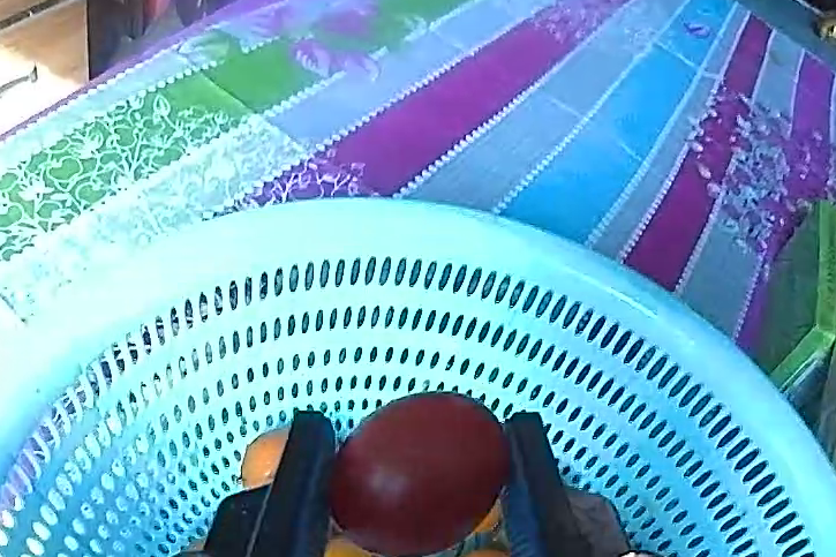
1. Is the dark red plum more than 4.1 cm in width? Write 1 for yes and 0 for no.
0
